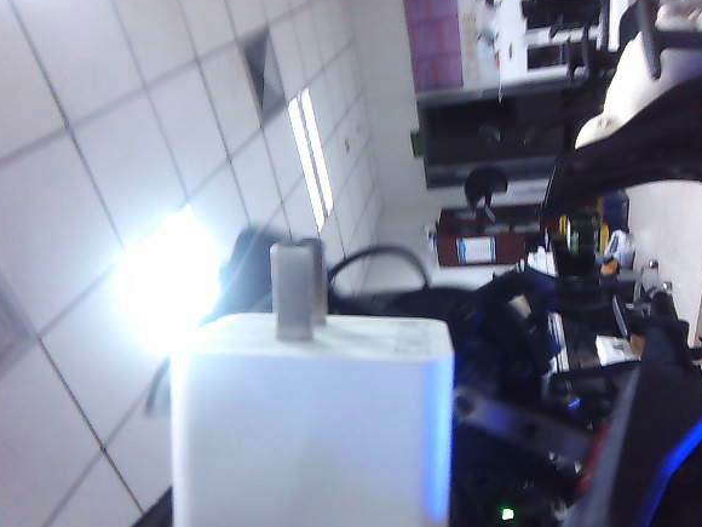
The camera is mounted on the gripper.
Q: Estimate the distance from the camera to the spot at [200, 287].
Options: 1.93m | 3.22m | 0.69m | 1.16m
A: 3.22m
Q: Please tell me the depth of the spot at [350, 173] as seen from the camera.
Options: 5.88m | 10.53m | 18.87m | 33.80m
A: 5.88m
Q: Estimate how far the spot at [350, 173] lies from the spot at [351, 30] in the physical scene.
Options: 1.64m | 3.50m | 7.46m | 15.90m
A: 1.64m
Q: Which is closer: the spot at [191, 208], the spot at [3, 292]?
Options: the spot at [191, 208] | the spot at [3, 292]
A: the spot at [3, 292]
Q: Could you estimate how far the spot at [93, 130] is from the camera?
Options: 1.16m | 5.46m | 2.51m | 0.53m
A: 2.51m
